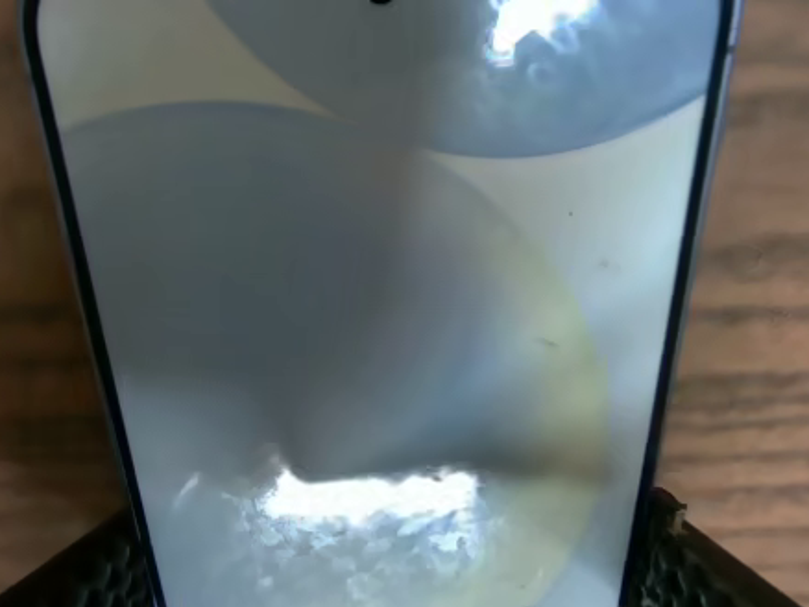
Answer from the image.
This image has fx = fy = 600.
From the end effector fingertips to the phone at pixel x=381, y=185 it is 0.06 metres.
